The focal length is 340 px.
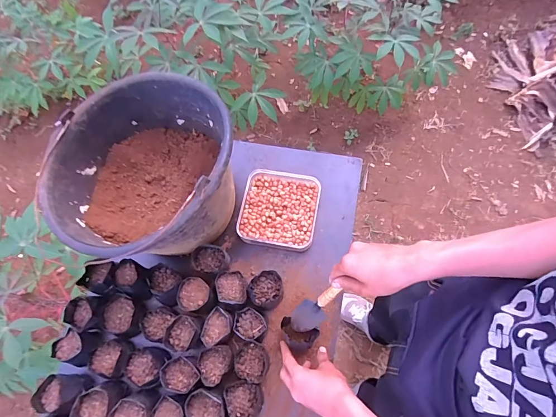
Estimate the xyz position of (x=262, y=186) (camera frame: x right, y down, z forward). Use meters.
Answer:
(-0.034, -0.046, 0.725)

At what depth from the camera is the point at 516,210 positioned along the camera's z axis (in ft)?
4.981

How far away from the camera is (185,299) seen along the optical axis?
620 millimetres

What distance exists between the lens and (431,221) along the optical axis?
148.8 cm

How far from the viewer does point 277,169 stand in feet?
2.494

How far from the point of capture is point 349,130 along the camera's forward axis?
62.11 inches

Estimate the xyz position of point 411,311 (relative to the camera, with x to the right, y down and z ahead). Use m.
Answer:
(0.207, 0.160, 0.536)

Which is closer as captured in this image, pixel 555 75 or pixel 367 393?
pixel 367 393

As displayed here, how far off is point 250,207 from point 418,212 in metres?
1.030

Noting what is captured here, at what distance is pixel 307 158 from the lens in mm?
763

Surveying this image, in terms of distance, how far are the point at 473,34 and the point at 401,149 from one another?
0.848m

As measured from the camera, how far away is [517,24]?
187.2cm

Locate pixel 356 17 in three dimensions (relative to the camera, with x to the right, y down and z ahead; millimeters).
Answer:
(335, -811, 1461)

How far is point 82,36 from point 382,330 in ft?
5.158

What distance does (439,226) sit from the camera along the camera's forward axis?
1.483 metres

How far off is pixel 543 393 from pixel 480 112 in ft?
5.640

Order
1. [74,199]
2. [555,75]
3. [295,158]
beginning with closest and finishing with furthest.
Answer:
[74,199] < [295,158] < [555,75]

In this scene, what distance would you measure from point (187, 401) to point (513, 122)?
1863 millimetres

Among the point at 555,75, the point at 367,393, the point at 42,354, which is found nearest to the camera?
the point at 42,354

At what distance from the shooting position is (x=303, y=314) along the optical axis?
1.895 ft

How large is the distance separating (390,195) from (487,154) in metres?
0.540

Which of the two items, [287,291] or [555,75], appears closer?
[287,291]
